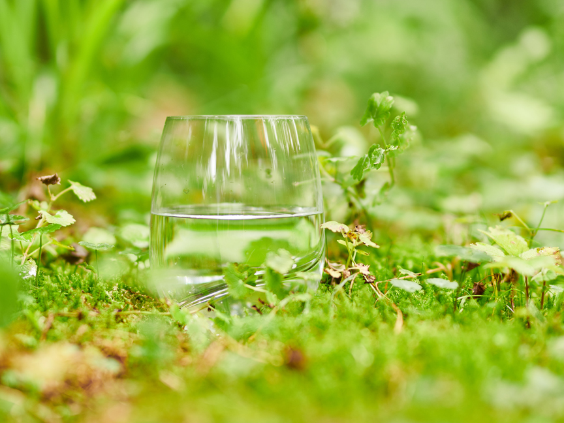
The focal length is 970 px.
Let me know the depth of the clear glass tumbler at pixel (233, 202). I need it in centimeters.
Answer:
48.4 centimeters
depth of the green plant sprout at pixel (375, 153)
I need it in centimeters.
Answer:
51.7 centimeters
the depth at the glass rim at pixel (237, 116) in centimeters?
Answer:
47.6 centimeters
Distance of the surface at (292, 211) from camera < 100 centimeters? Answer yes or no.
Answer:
yes
